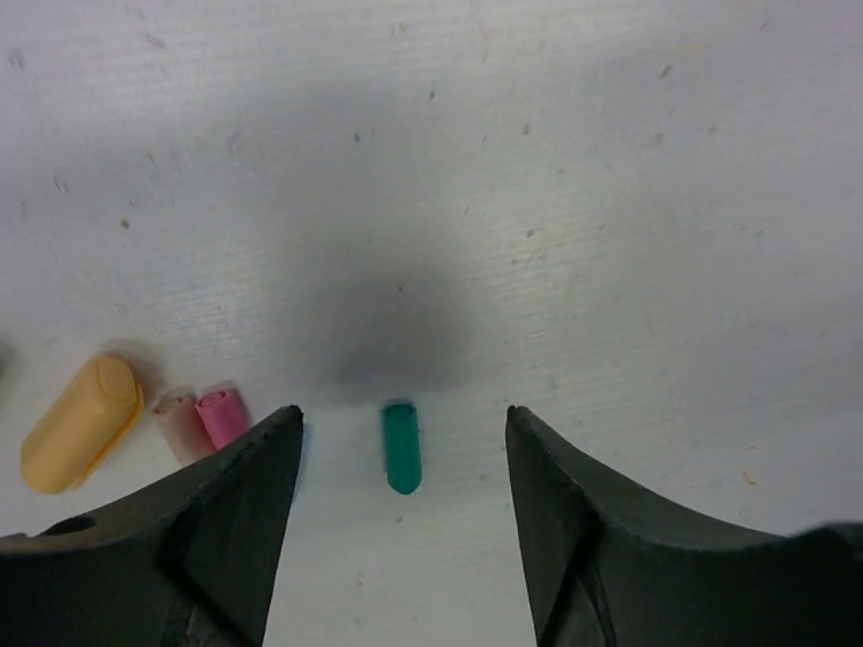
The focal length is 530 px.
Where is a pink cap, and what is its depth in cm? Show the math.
Position in the image: (223, 414)
Endpoints: (205, 425), (243, 406)
Apparent size = √((243 - 205)² + (425 - 406)²) = 42 px
Actual size ≈ 1.3 cm
Depth = focal length × actual size / apparent size = 530 × 1.3 / 42 = 16.4 cm
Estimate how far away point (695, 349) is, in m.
0.191
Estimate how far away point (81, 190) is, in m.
0.144
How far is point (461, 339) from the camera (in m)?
0.177
